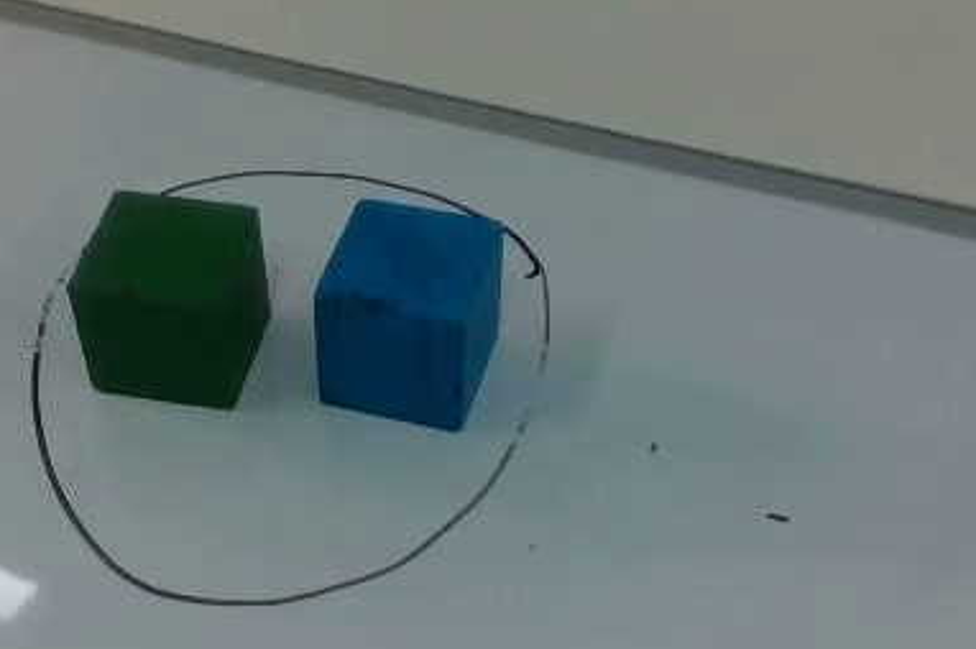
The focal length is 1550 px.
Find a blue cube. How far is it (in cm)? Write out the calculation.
Pixel: (407, 295)
Endpoints: (386, 417), (425, 211)
Apparent span = sqrt((425 - 386)**2 + (417 - 211)**2) = 210 px
Real span ~ 6.8 cm
Depth = focal length * real span / apparent span = 1550 * 6.8 / 210 = 50.2 cm
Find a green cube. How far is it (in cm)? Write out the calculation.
Pixel: (169, 282)
Endpoints: (156, 399), (182, 199)
Apparent span = sqrt((182 - 156)**2 + (399 - 199)**2) = 202 px
Real span ~ 6.7 cm
Depth = focal length * real span / apparent span = 1550 * 6.7 / 202 = 51.4 cm
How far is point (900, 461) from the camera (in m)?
0.496
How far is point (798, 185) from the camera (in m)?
0.587
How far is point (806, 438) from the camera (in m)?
0.504
